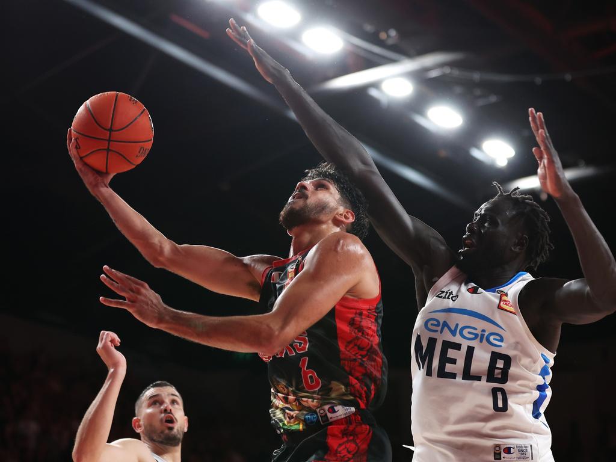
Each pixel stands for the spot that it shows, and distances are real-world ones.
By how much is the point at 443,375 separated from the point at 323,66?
207 inches

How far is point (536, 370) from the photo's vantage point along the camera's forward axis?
2982 mm

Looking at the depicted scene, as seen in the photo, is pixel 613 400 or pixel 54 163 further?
pixel 613 400

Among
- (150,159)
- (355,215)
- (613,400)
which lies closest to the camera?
(355,215)

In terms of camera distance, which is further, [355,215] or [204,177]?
[204,177]

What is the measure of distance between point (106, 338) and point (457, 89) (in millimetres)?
5358

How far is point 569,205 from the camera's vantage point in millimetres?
2777

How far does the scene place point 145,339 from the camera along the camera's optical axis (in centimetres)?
1495

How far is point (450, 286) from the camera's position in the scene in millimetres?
3242

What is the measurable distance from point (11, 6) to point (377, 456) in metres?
6.28

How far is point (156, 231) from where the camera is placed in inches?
145

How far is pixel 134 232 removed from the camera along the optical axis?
3.59 m

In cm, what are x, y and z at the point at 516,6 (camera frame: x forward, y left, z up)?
(658, -188, 203)

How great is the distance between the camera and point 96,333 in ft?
45.6

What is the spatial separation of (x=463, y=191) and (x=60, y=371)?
278 inches

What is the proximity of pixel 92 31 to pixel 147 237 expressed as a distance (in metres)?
4.64

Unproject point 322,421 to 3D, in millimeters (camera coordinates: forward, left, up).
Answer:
(2875, -56, -754)

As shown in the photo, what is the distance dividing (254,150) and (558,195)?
7.00m

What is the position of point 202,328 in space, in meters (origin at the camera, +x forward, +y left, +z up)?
(2.45, 0.36, -0.33)

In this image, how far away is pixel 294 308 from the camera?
2.54m

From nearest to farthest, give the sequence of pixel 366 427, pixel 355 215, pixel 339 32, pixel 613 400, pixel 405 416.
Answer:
1. pixel 366 427
2. pixel 355 215
3. pixel 339 32
4. pixel 613 400
5. pixel 405 416

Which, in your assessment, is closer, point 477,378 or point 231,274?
point 477,378

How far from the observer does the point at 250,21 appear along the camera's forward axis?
6.75 m
